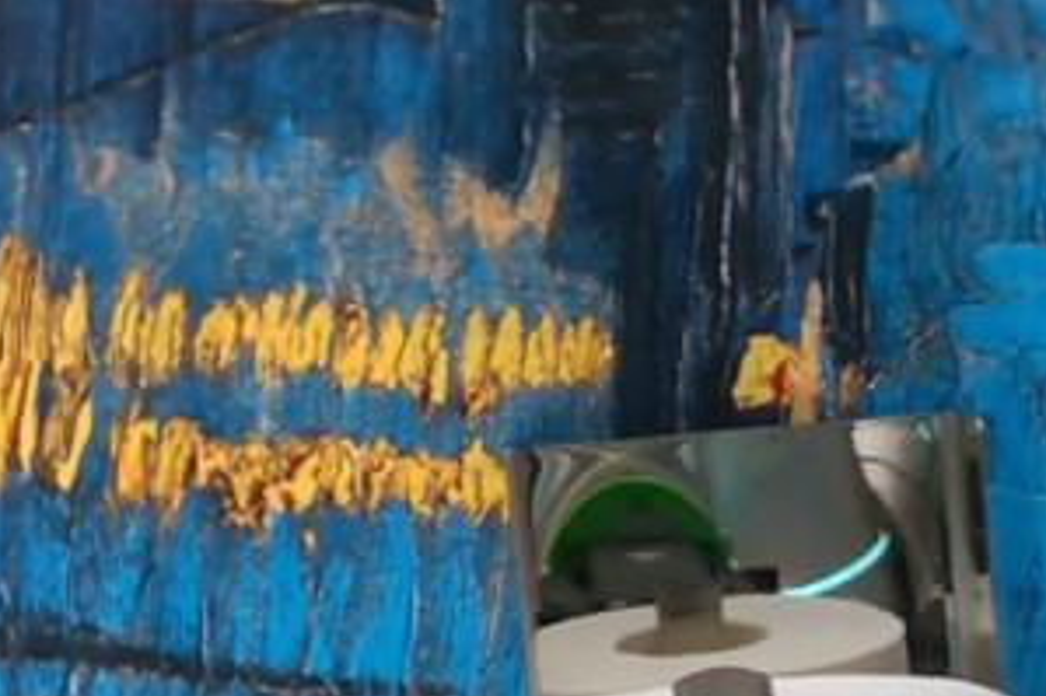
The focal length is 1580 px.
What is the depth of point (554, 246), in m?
0.339
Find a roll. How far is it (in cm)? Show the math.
Position in the image: (610, 652)
Edges: (537, 658), (903, 627)
Apparent size = √((903 − 537)² + (658 − 627)²) = 367 px
Actual size ≈ 8.1 cm
Distance from the camera = focal length × actual size / apparent size = 1580 × 8.1 / 367 = 34.9 cm
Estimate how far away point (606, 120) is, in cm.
33.5
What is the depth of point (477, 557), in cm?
34.8
